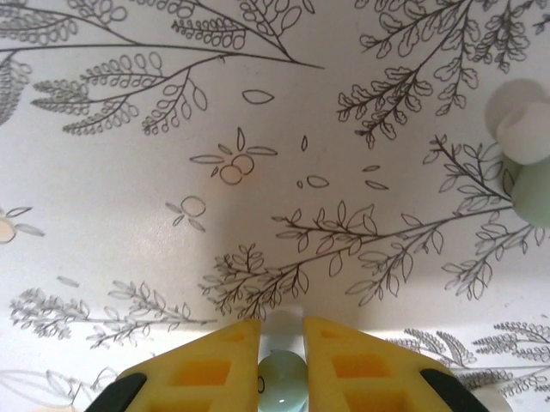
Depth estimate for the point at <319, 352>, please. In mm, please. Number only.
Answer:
70
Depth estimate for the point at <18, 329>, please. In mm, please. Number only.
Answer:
99
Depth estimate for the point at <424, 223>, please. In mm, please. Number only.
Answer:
83
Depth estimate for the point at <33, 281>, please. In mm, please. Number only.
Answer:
93
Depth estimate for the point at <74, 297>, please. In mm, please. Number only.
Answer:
94
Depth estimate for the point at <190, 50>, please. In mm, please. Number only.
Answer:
69
